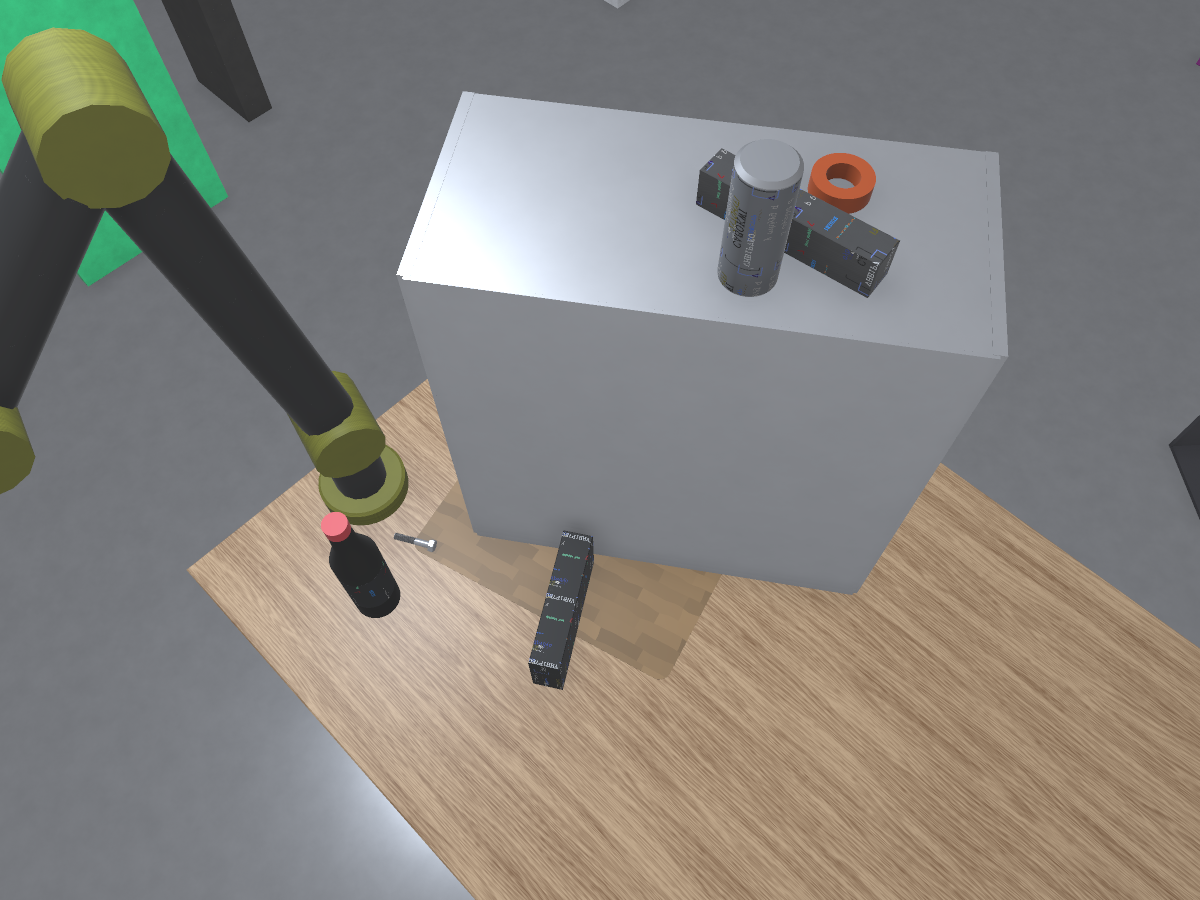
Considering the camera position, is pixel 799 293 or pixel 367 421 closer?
pixel 799 293

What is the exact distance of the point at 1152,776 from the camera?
1137mm

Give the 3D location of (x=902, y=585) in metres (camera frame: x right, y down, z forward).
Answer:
(0.407, 0.182, 1.260)

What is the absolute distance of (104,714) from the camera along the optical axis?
204.9 cm

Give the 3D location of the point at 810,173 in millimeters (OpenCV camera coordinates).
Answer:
(199, -261, 885)

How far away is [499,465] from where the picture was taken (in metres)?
1.10

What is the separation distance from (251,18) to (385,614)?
9.054 ft

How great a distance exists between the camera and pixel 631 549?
1251 millimetres

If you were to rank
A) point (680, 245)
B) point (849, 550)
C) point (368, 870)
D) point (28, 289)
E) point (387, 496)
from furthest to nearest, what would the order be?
point (368, 870) > point (387, 496) > point (849, 550) > point (680, 245) > point (28, 289)

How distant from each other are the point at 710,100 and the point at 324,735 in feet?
7.22

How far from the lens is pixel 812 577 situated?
4.025ft

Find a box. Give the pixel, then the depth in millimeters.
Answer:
[562, 610], 1154 millimeters

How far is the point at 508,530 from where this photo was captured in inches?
49.90

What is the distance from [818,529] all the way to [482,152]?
56.8cm

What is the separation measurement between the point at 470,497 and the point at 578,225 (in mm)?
456

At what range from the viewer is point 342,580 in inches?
44.64

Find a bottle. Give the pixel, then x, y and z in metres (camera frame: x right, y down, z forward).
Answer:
[360, 567], at (-0.285, 0.140, 1.116)

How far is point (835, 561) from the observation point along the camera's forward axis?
117.2 cm
